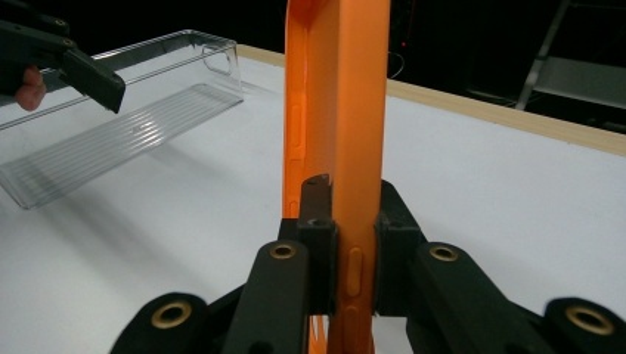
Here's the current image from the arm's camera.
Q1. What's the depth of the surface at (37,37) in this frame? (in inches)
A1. 7.6

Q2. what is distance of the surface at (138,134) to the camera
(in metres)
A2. 0.355

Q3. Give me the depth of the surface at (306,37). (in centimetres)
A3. 12.4

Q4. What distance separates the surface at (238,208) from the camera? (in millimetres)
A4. 264

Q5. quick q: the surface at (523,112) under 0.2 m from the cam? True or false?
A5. false

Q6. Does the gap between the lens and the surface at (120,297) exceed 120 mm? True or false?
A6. true

